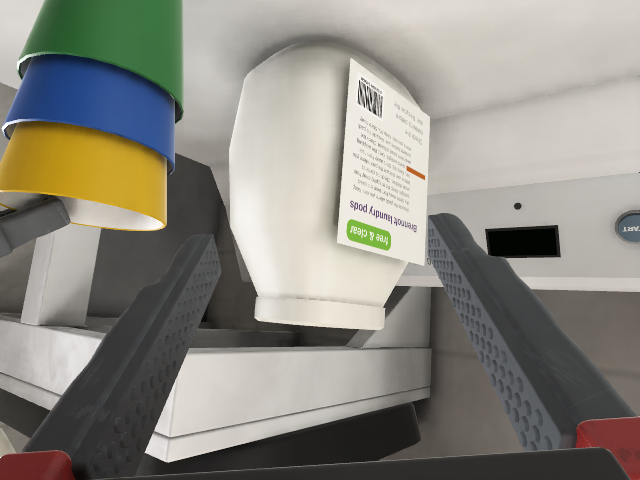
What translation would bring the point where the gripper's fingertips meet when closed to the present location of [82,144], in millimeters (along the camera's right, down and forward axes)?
(-118, -49, 47)

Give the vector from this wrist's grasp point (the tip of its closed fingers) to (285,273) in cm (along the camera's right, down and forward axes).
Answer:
(-2.9, 2.6, 18.5)

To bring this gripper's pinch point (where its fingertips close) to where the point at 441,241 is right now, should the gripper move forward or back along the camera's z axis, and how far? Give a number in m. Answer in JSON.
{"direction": "back", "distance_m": 0.024}

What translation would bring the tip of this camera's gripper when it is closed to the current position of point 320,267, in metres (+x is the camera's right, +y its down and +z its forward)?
(0.000, 0.021, 0.181)

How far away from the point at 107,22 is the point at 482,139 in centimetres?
38.8

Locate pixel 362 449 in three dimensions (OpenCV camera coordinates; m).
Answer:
(0.056, 0.278, 0.577)

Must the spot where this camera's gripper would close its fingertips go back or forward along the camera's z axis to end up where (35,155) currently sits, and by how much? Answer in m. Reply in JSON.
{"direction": "forward", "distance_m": 0.042}

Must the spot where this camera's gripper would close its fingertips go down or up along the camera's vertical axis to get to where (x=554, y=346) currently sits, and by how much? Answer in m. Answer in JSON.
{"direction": "down", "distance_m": 0.021}

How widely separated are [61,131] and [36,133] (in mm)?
12

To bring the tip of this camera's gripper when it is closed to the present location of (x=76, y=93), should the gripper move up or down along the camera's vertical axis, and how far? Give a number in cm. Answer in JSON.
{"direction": "up", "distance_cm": 7.4}

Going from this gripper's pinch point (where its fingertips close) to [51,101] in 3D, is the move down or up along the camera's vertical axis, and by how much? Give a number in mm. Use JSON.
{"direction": "up", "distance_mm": 70}

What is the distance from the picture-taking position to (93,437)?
0.267ft

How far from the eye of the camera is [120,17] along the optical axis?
23.0 centimetres

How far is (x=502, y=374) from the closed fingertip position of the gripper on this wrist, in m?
0.09

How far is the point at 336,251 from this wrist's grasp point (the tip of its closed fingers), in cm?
18.2

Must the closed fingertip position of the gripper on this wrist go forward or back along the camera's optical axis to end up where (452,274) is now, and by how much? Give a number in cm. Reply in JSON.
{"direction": "back", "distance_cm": 3.4}

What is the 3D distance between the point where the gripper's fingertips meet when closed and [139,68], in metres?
0.15

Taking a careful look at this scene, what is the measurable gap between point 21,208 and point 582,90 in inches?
18.59

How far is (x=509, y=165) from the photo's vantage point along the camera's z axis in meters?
0.48

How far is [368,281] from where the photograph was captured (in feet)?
1.25
